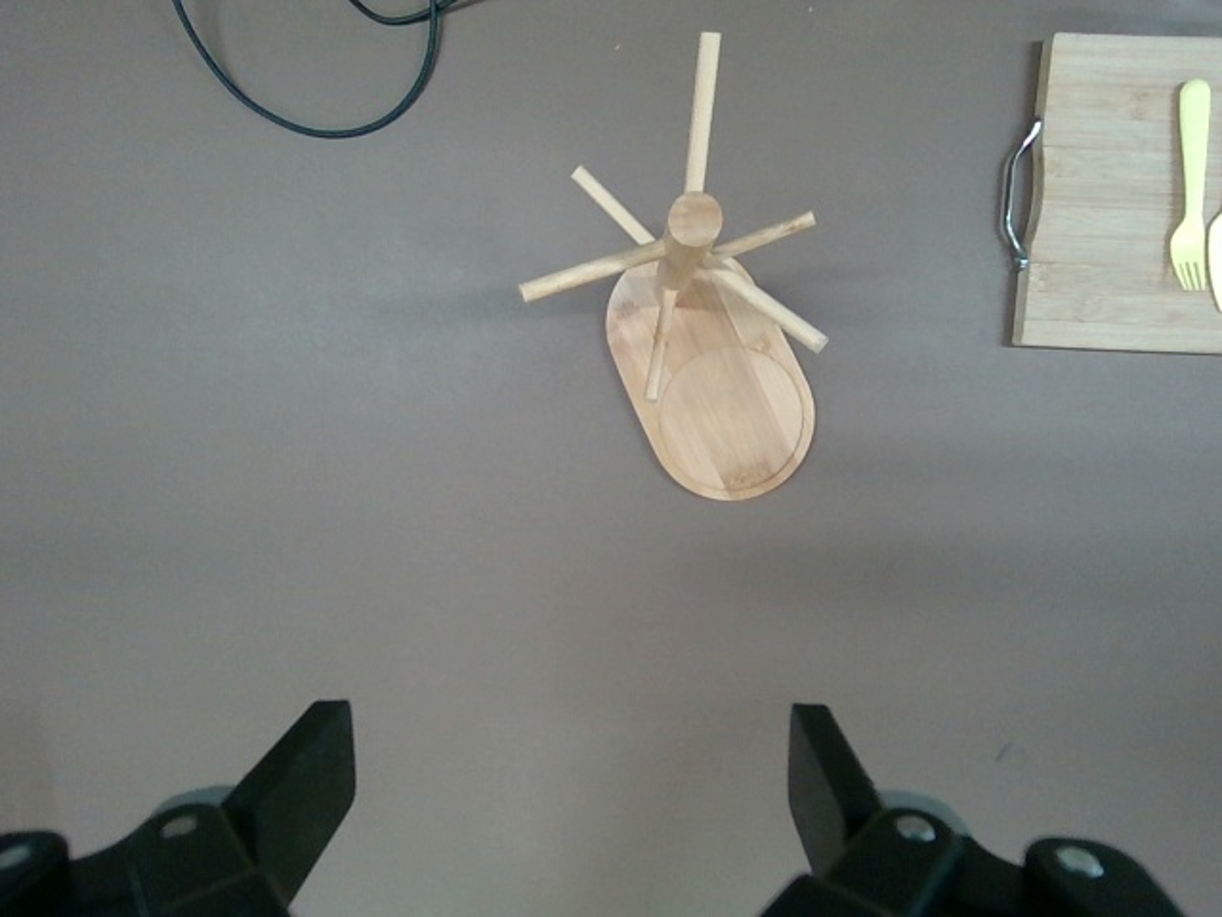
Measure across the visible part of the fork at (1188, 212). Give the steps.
Real size ≈ 15.6 cm
Endpoints: (1188, 289), (1190, 81)
Size in pixels = √((1190 - 1188)² + (289 - 81)²) = 208 px
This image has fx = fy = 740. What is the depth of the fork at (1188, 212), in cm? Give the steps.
Distance = focal length × real size / size in pixels = 740 × 15.6 / 208 = 55.5 cm
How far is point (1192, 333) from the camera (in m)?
0.592
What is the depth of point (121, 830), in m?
0.676
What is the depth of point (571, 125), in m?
0.597
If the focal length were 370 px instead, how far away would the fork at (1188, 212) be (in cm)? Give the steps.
Distance = focal length × real size / size in pixels = 370 × 15.6 / 208 = 27.8 cm
